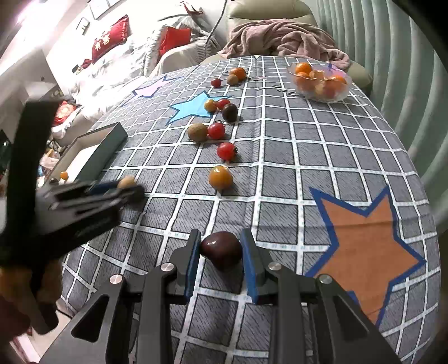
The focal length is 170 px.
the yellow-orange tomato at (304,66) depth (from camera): 9in.
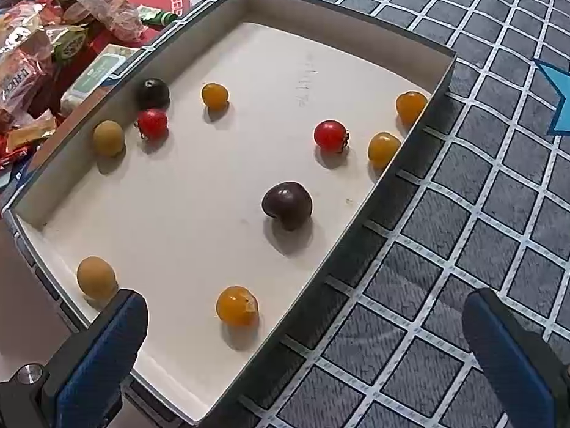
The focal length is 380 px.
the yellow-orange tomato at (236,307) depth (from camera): 7in.
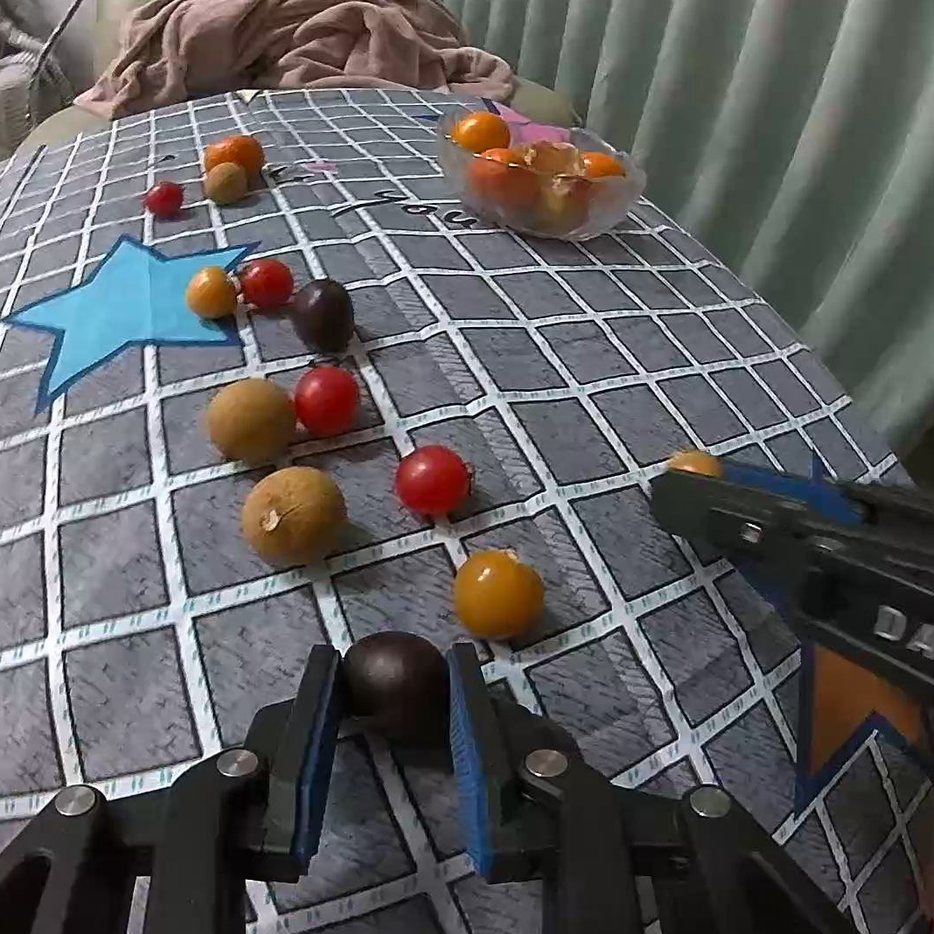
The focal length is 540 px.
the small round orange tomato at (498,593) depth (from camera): 5in.
